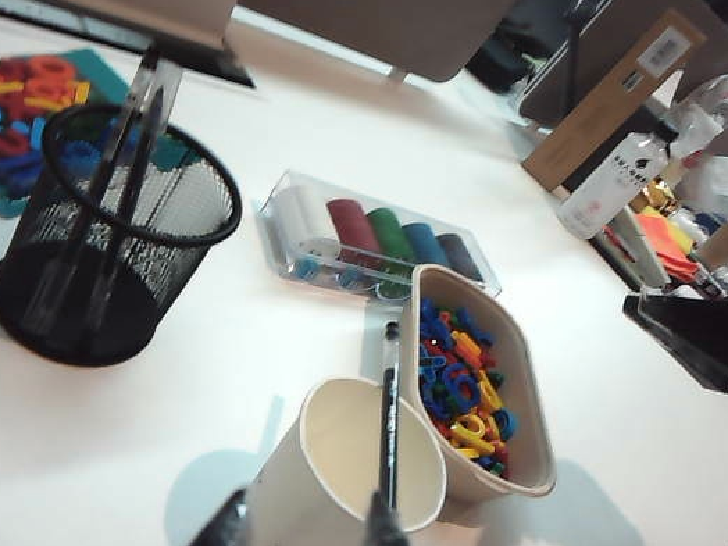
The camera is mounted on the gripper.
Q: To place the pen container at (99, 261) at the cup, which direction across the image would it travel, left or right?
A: right
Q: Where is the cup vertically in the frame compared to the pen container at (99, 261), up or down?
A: down
